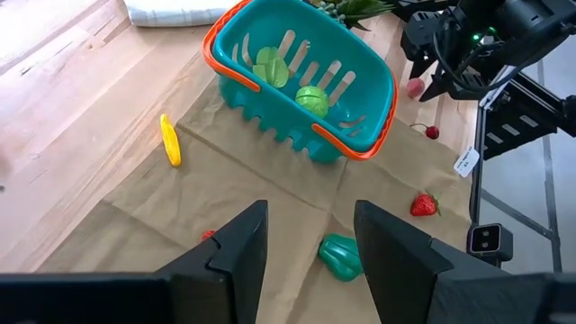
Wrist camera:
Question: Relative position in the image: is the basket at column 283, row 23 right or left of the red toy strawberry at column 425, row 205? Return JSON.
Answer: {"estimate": "left"}

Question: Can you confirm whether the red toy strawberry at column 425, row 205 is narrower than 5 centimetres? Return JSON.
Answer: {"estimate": true}

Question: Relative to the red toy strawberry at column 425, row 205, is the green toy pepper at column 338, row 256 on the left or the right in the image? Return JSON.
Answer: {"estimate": "left"}

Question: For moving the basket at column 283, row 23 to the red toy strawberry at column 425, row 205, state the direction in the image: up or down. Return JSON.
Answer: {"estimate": "down"}

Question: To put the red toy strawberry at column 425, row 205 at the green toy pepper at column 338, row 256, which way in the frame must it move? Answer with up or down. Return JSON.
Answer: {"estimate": "down"}

